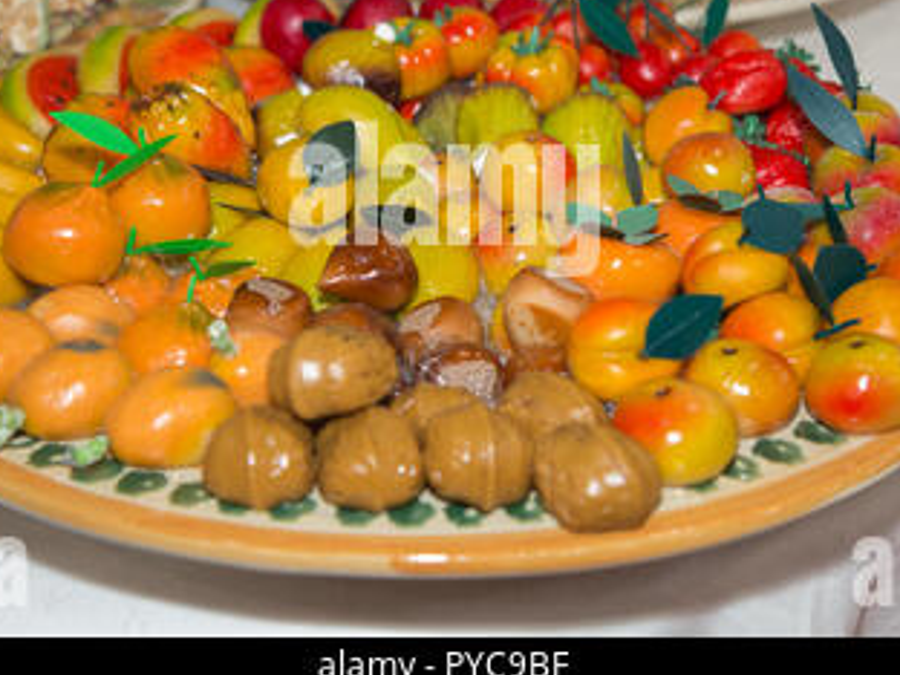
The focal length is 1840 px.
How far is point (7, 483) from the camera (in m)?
0.60
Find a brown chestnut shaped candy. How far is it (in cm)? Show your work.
Location: (333, 370)
Opposite edges: (269, 382), (396, 359)
Size in the image = √((396 − 269)² + (382 − 359)²) = 129 px
Physical size ≈ 4.2 cm
Distance = focal length × physical size ÷ size in the image = 1840 × 4.2 ÷ 129 = 59.9 cm
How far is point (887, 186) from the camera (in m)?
0.70
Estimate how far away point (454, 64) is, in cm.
81.4
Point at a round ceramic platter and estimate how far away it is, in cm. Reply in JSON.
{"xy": [428, 523], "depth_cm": 58.2}
